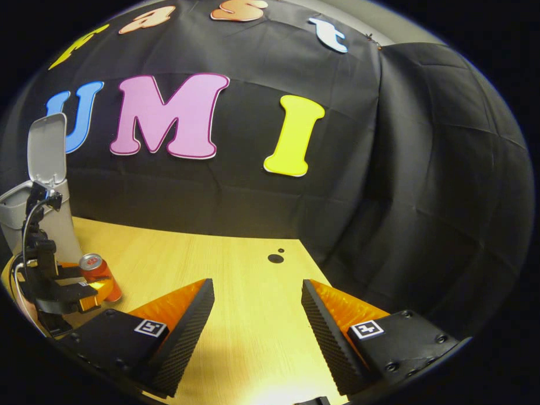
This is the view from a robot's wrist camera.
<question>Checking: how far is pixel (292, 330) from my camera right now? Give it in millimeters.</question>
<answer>Approximately 290 millimeters.</answer>
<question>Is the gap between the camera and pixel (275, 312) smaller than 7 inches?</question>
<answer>Nope.</answer>
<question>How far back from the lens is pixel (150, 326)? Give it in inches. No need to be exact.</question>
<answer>Approximately 2 inches.</answer>
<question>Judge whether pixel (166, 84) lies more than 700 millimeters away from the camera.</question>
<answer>Nope.</answer>
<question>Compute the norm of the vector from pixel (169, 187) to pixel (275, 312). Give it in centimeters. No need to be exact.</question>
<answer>Approximately 47 centimeters.</answer>
